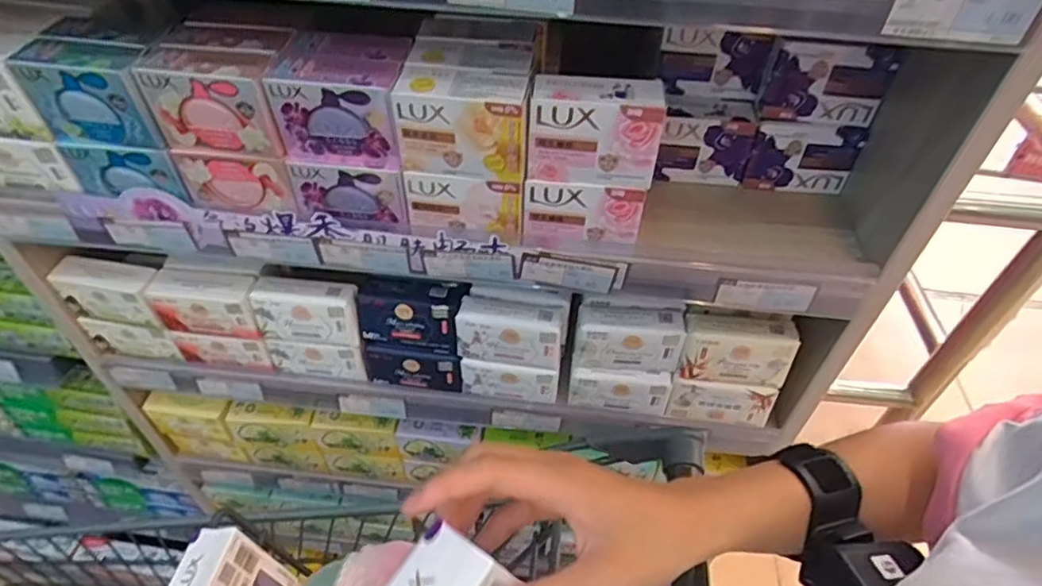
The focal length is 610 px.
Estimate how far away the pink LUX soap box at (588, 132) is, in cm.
43.7
